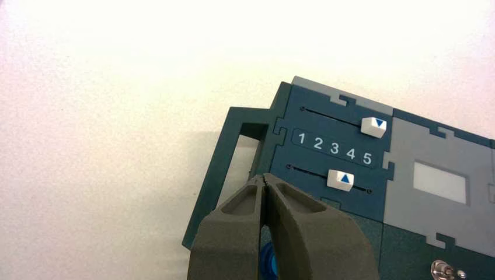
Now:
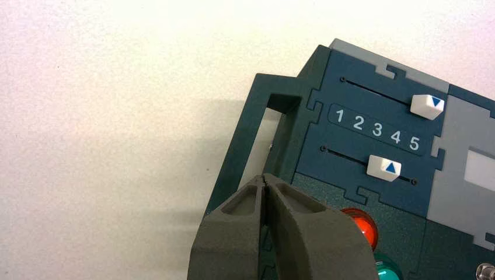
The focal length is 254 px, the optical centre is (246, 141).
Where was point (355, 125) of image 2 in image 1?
[315, 145]
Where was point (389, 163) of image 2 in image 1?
[343, 174]
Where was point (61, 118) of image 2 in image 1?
[63, 154]
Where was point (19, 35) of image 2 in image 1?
[30, 84]
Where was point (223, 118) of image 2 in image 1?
[207, 148]
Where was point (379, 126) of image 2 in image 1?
[335, 145]
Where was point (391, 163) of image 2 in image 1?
[345, 175]
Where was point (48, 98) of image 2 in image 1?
[52, 136]
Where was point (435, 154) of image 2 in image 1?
[386, 167]
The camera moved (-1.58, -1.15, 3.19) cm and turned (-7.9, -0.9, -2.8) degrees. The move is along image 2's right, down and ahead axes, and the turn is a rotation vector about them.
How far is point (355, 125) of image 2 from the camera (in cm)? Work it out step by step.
Same point in image 1: (315, 145)
Lens distortion: small
With the camera's turn undone = (315, 145) rotated by (7.9, 0.9, 2.8) degrees = (320, 113)
Parallax in x = 320 − 355 = -35 px
Pixels from centre = 320 − 246 = 74 px
Depth = (focal length × move right − pixels from centre × move ahead) / parallax = (254 × (-1.58) − 74 × 3.19) / (-35) = (-401.32 − 236.06) / (-35) = -637.38 / (-35) = 18.2 cm
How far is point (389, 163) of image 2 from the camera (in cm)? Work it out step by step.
Same point in image 1: (343, 174)
Lens distortion: small
With the camera's turn undone = (343, 174) rotated by (7.9, 0.9, 2.8) degrees = (346, 144)
Parallax in x = 346 − 389 = -43 px
Pixels from centre = 346 − 246 = 100 px
Depth = (focal length × move right − pixels from centre × move ahead) / parallax = (254 × (-1.58) − 100 × 3.19) / (-43) = (-401.32 − 319) / (-43) = -720.32 / (-43) = 16.8 cm
